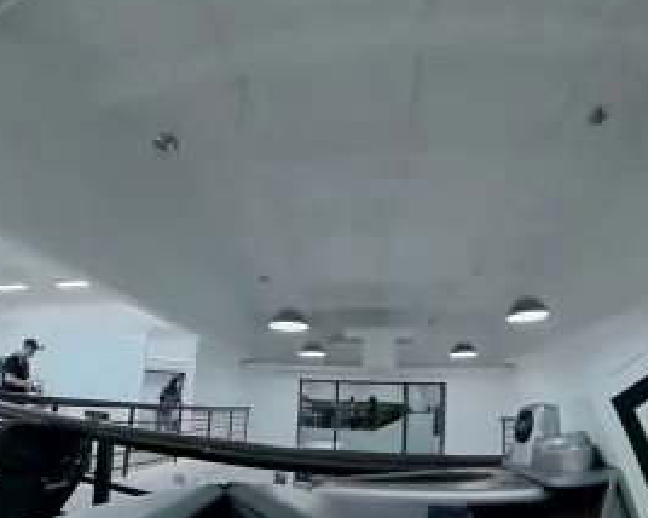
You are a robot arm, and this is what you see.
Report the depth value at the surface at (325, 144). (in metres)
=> 3.767 m
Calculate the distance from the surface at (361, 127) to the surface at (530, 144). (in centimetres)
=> 176.2 cm
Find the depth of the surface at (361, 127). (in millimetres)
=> 3578 mm
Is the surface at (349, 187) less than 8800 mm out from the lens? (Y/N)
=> Y
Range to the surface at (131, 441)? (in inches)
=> 42.6 in
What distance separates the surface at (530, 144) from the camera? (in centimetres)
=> 369.3 cm
